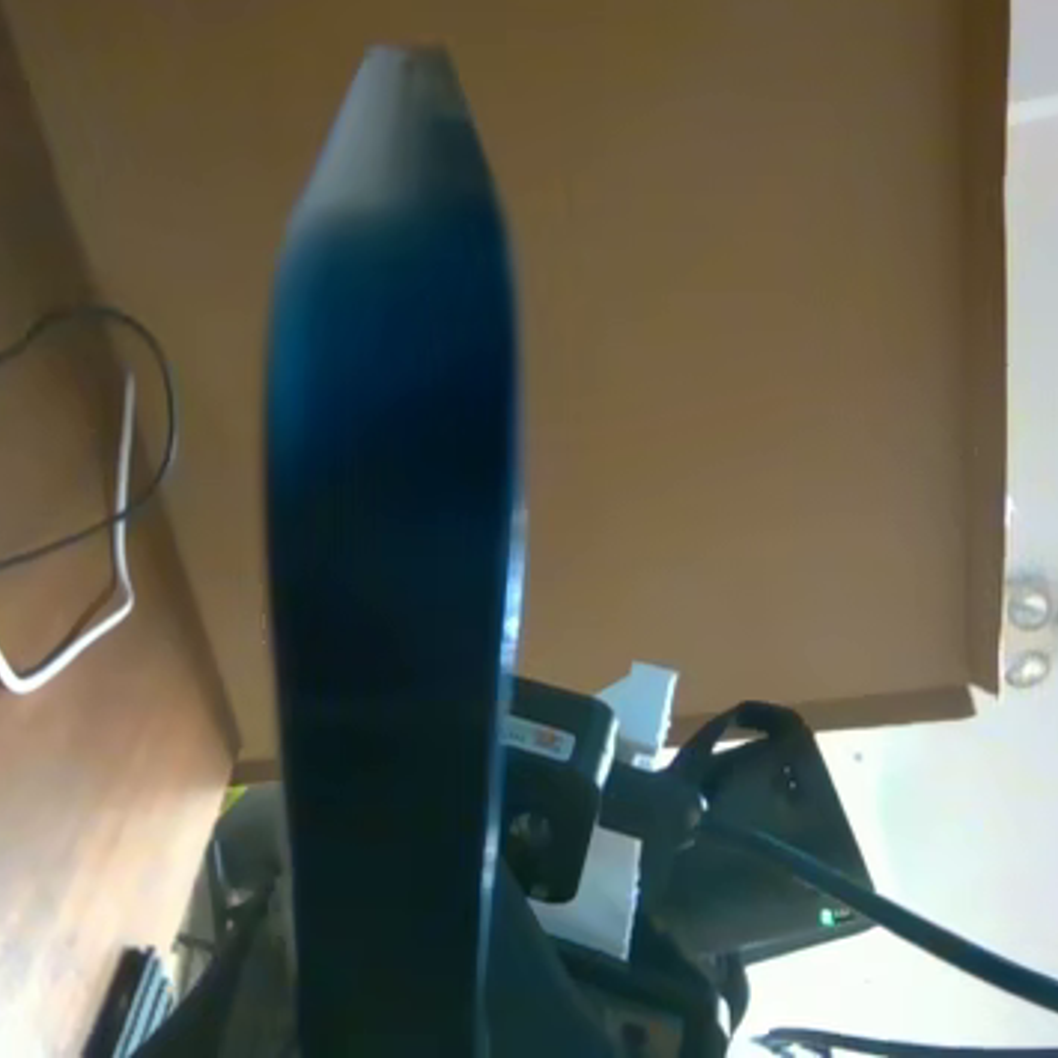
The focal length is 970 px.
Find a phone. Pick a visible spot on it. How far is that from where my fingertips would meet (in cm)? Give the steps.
Where the fingertips would meet: at (404, 865), depth ≈ 9.5 cm
Phone: at (388, 523), depth ≈ 5.1 cm
Forward = object depth − fingertip depth = 5.1 − 9.5 = -4.4 cm
Right of the fingertips ≈ 0.0 cm
Down from the fingertips ≈ -3.4 cm
Distance = √(forward² + right² + down²) = √((-4.4)² + 0.0² + (-3.4)²) = 5.6 cm
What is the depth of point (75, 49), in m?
0.83
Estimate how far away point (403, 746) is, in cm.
5.6
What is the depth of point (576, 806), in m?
0.21
